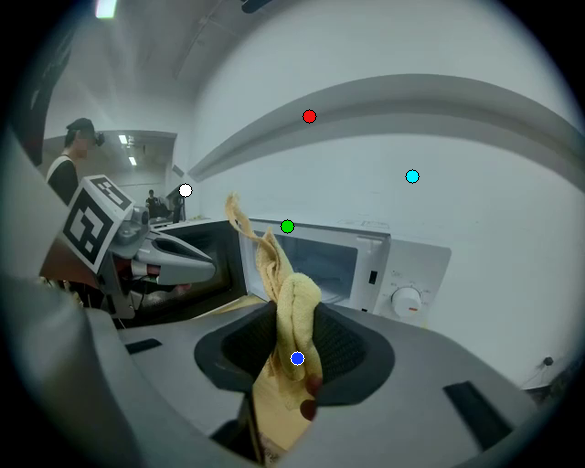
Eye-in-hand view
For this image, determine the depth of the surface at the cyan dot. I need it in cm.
The surface at the cyan dot is at a depth of 39.7 centimetres.
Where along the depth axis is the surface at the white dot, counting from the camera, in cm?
In camera coordinates, the surface at the white dot has a depth of 164.7 centimetres.
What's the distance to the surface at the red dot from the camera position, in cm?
The picture puts the surface at the red dot at a depth of 57.9 centimetres.
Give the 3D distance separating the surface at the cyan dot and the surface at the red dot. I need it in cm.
The 3D distance between the surface at the cyan dot and the surface at the red dot comes to 55.9 centimetres.
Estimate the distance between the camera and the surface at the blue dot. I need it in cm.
The depth of the surface at the blue dot is 8.8 centimetres.
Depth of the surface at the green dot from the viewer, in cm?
The surface at the green dot lies at roughly 27.0 centimetres from the camera.
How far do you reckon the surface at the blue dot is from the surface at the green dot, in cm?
The real-world distance between the surface at the blue dot and the surface at the green dot is approximately 21.5 centimetres.
